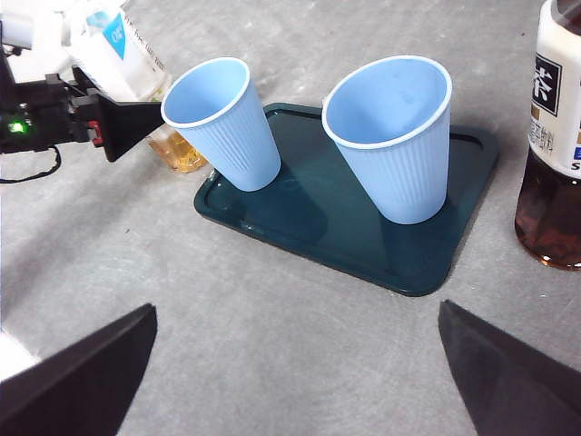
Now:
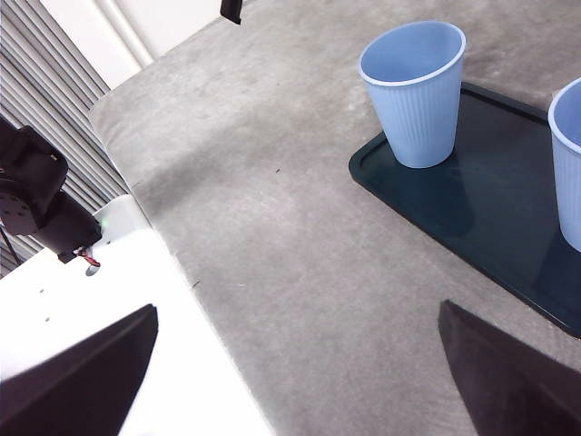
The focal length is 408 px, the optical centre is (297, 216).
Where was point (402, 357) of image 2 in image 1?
[282, 371]
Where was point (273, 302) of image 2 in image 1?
[151, 366]
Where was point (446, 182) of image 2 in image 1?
[282, 195]
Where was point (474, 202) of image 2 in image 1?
[308, 206]
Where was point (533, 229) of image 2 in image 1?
[359, 215]
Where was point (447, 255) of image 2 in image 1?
[298, 261]
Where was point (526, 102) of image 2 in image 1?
hidden
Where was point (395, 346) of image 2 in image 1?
[274, 363]
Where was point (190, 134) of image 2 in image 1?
[27, 220]
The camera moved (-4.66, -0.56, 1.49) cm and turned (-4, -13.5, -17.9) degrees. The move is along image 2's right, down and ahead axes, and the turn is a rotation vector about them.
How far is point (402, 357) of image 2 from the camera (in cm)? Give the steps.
Same point in image 1: (282, 371)
Lens distortion: small
Corrected for the turn = (282, 371) rotated by (4, 13.5, 17.9) degrees = (335, 343)
Shift in x = 335 - 402 = -67 px
Pixels from centre = 335 - 297 = 38 px
Depth = (focal length * move right - pixels from centre * move ahead) / shift = (408 * (-4.66) - 38 * 1.49) / (-67) = (-1901.28 - 56.62) / (-67) = -1957.9 / (-67) = 29.2 cm
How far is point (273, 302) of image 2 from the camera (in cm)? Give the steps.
Same point in image 1: (151, 366)
Lens distortion: small
Corrected for the turn = (151, 366) rotated by (4, 13.5, 17.9) degrees = (222, 293)
Shift in x = 222 - 273 = -51 px
Pixels from centre = 222 - 297 = -75 px
Depth = (focal length * move right - pixels from centre * move ahead) / shift = (408 * (-4.66) - (-75) * 1.49) / (-51) = (-1901.28 - (-111.75)) / (-51) = -1789.53 / (-51) = 35.1 cm
